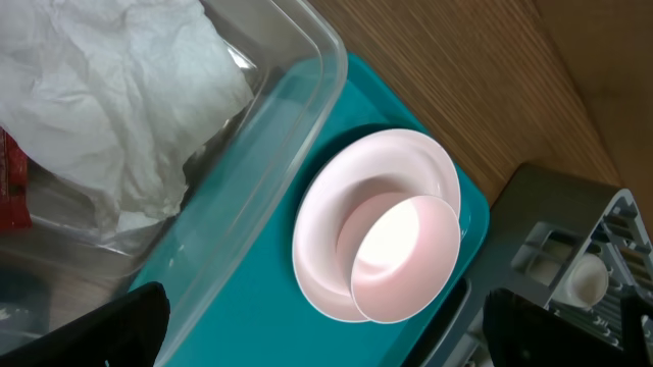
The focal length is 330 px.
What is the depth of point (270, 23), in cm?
22.9
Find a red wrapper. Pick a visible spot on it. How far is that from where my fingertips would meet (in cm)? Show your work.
Where the fingertips would meet: at (324, 301), depth ≈ 9.5 cm
Red wrapper: at (16, 178), depth ≈ 16.3 cm
Ahead = object depth - fingertip depth = 16.3 - 9.5 = 6.8 cm
Right of the fingertips ≈ -15.4 cm
Down from the fingertips ≈ -3.6 cm
Distance = √(ahead² + right² + down²) = √(6.8² + (-15.4)² + (-3.6)²) = 17.2 cm
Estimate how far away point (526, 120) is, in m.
0.397
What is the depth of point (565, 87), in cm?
41.5
